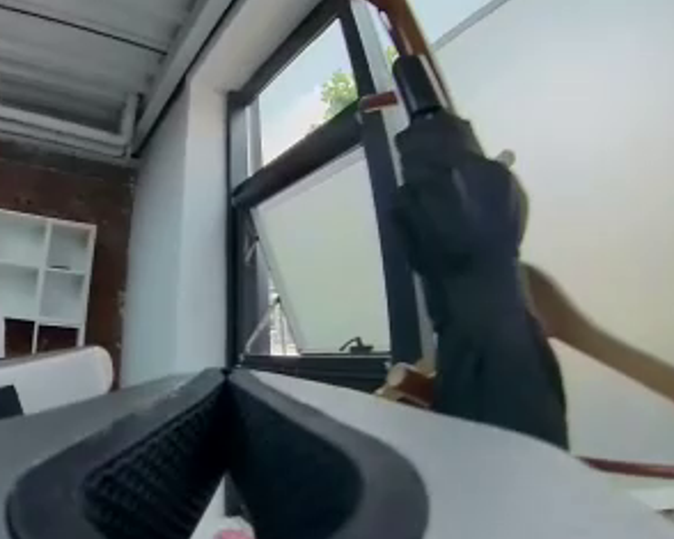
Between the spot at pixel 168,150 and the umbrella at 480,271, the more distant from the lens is the spot at pixel 168,150.
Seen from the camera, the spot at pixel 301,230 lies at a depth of 1.53 m.
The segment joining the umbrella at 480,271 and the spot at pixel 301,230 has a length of 1.36 m.
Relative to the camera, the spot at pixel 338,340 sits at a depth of 1.43 m.
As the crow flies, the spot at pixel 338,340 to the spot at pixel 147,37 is 1.91 m.
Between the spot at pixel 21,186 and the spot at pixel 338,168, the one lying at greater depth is the spot at pixel 21,186.
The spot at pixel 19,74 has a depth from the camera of 1.39 m.
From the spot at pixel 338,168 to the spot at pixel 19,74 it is 2.23 m.
